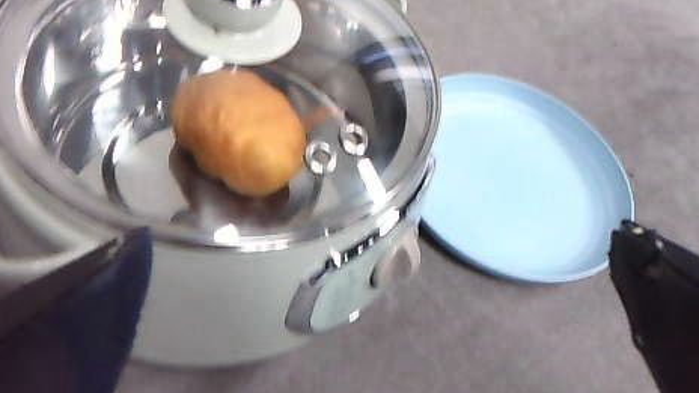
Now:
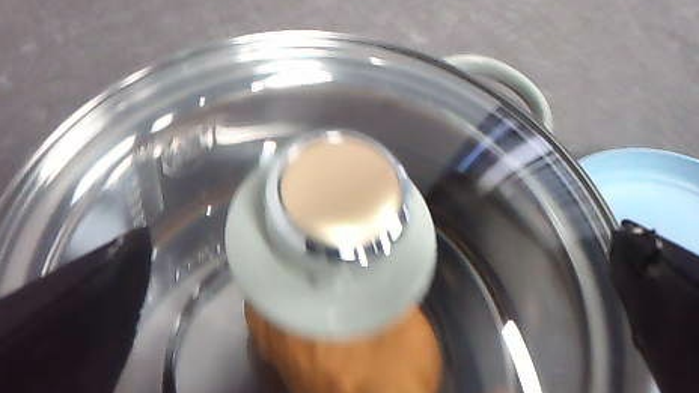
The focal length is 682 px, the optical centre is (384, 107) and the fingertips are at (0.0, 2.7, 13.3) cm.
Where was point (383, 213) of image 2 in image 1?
out of view
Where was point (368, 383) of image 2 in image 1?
[252, 136]
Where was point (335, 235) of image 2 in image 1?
out of view
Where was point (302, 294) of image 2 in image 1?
[209, 38]
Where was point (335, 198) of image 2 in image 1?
out of view
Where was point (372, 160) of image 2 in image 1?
out of view
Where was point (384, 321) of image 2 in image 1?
[260, 58]
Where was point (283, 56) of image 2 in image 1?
out of view
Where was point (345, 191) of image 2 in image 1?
out of view
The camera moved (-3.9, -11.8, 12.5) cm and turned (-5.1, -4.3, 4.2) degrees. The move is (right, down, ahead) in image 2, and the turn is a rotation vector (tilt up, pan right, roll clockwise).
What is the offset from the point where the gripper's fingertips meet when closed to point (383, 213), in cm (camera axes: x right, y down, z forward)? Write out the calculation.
Same point in image 1: out of view, so can't triangulate
Depth ≈ 21.5 cm
Right of the camera = (x - centre x) × depth / focal length = (383 - 384) × 21.5 / 682 = 0.0 cm
Down from the camera = (y - centre y) × depth / focal length = (213 - 107) × 21.5 / 682 = 3.3 cm
From the fingertips = (right, down, depth) - fingertips = (0.0, 3.3, 21.5) - (0.0, 2.7, 13.3) = (0.0, 0.6, 8.2) cm
Between the fingers? no
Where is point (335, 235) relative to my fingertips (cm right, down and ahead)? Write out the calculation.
Same point in image 1: out of view, so can't triangulate
Depth ≈ 20.8 cm
Right of the camera = (x - centre x) × depth / focal length = (335 - 384) × 20.8 / 682 = -1.5 cm
Down from the camera = (y - centre y) × depth / focal length = (235 - 107) × 20.8 / 682 = 3.9 cm
From the fingertips = (right, down, depth) - fingertips = (-1.5, 3.9, 20.8) - (0.0, 2.7, 13.3) = (-1.5, 1.2, 7.5) cm
Between the fingers? no
